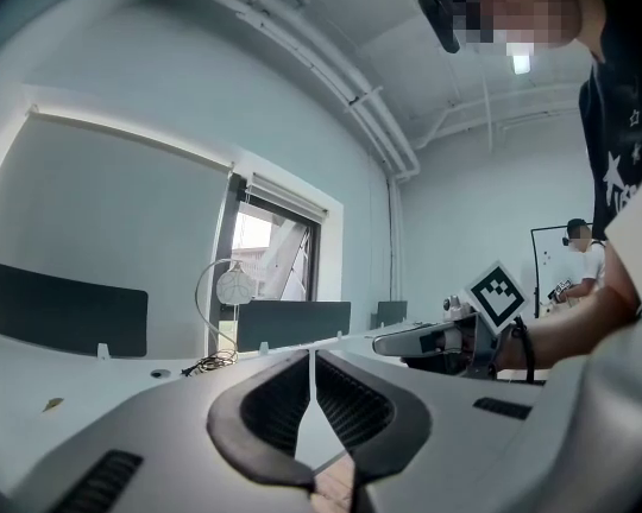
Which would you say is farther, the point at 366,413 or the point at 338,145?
the point at 338,145

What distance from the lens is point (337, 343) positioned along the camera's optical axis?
3.335ft

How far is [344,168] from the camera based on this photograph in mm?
1489

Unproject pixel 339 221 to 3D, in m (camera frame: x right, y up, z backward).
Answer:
(0.144, 0.274, -1.384)

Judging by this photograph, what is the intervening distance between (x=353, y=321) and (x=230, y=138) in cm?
145.0

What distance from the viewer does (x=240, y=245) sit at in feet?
3.665

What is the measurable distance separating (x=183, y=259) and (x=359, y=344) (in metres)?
1.058

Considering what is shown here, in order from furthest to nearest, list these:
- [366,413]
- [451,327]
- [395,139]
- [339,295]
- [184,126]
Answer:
[395,139] > [339,295] > [184,126] > [451,327] > [366,413]

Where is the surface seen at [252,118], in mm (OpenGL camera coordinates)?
(-378, 800, -847)

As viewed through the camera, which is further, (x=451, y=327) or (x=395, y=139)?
(x=395, y=139)

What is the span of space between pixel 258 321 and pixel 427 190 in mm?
2418

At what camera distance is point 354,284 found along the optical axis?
4.628ft

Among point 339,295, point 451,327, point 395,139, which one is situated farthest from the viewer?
point 395,139

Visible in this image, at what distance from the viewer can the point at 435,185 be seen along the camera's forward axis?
2011 mm

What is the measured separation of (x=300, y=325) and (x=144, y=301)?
695 mm

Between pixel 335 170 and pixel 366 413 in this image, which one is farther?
pixel 335 170

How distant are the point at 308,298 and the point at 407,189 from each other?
6.561ft

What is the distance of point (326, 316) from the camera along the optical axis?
40.85 inches

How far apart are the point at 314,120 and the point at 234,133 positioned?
793mm

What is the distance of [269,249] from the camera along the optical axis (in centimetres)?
130.8

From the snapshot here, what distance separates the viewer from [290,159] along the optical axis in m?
1.032

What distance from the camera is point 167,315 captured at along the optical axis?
600 millimetres

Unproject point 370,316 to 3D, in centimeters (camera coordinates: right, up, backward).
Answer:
(45.7, -54.8, -157.3)
